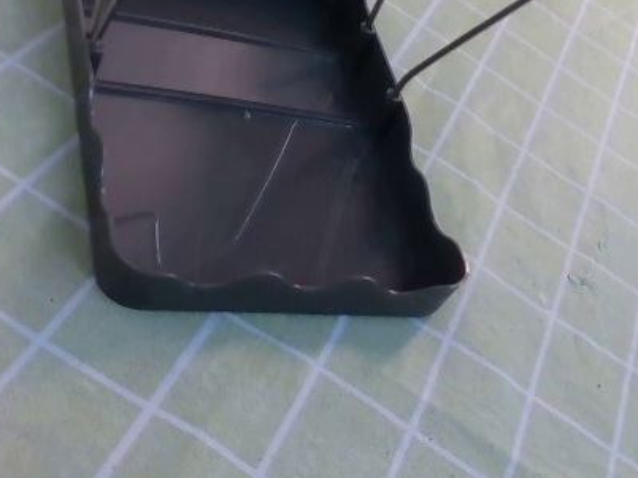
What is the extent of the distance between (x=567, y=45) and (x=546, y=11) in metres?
0.033

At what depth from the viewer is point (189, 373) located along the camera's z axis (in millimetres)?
329

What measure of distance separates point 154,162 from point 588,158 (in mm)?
243

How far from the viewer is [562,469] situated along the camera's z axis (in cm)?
36.5

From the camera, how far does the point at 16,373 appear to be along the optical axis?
30.8 cm

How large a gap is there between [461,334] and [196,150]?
0.134 meters

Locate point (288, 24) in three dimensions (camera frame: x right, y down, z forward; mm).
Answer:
(-16, -108, 481)

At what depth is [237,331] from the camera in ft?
1.141

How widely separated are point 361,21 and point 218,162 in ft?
0.436

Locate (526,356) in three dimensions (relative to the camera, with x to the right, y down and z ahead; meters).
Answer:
(0.086, 0.049, 0.395)

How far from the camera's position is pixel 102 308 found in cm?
33.3

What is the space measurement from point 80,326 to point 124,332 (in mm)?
14

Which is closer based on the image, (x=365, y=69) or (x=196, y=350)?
(x=196, y=350)

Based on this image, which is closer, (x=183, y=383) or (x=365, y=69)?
(x=183, y=383)

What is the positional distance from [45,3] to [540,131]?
256 mm

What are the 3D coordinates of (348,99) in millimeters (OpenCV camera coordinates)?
(14, -68, 464)

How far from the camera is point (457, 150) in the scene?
0.468 meters

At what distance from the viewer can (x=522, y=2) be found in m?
0.579

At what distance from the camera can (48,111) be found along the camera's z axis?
386mm

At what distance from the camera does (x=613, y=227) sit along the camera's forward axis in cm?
47.7
